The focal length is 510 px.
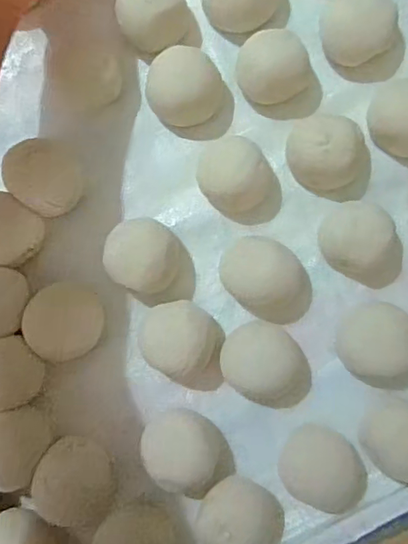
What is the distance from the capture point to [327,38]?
14.68 inches

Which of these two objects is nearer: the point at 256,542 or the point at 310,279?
the point at 256,542

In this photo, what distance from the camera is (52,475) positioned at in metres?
0.373

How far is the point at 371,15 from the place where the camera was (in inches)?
14.02

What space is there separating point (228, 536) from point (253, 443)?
0.231ft

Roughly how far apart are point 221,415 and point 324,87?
0.268 metres

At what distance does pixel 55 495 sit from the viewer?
37.1cm

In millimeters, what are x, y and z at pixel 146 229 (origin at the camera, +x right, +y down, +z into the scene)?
(-41, -31, 361)

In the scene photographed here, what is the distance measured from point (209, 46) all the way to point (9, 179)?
185 mm

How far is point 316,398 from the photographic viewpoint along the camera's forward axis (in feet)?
1.271

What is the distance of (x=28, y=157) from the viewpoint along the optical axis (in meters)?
0.372

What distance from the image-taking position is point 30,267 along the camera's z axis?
37.3cm

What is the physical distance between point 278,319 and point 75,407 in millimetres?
165

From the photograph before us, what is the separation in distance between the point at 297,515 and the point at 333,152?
26.7 cm

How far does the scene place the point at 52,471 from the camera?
374mm

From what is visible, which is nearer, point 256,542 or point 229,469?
point 256,542

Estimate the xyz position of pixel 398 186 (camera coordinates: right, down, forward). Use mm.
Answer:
(149, -66, 386)

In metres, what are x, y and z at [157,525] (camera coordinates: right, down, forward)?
(-0.034, 0.186, 0.381)

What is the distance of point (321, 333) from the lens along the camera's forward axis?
1.284 ft

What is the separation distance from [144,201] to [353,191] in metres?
0.162
